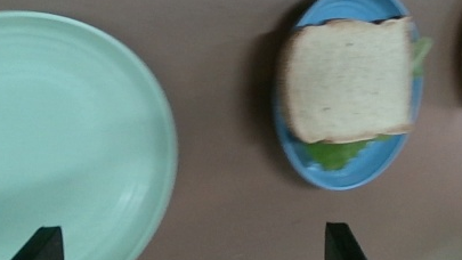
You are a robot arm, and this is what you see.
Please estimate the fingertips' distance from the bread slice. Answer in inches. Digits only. 9.6
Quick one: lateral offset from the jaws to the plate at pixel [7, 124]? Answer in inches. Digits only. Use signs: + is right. -5.0
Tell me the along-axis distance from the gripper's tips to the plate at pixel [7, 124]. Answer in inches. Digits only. 4.5
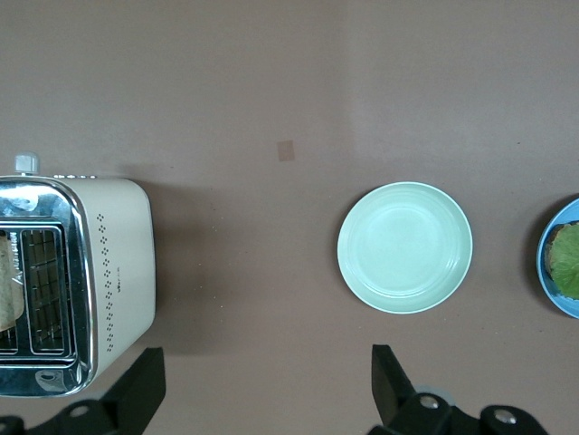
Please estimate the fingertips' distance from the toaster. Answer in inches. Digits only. 11.9
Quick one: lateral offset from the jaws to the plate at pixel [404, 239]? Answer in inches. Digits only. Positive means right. 7.1
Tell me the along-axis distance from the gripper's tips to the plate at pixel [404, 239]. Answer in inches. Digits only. 14.6
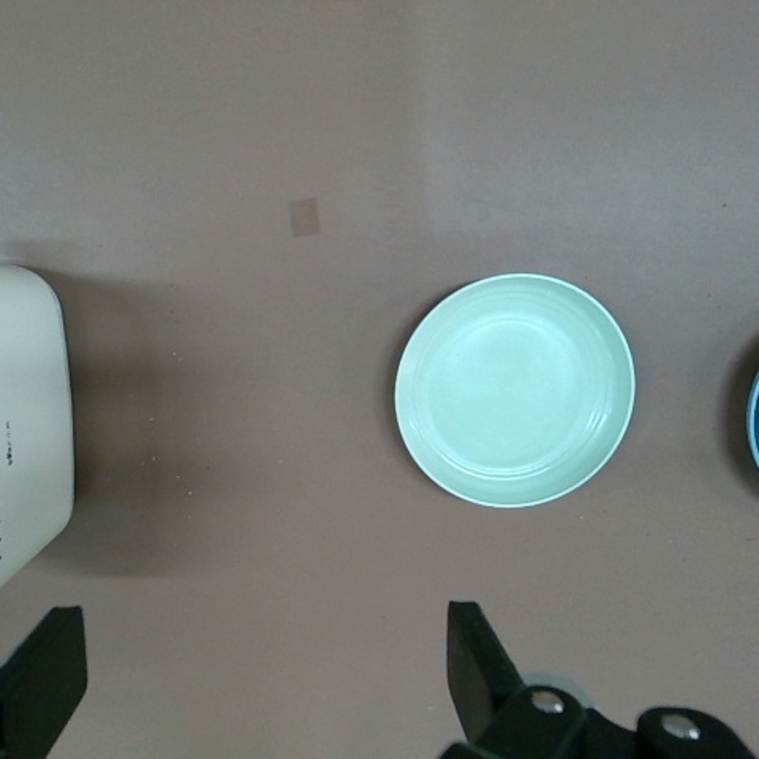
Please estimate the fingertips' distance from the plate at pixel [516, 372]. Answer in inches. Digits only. 16.3
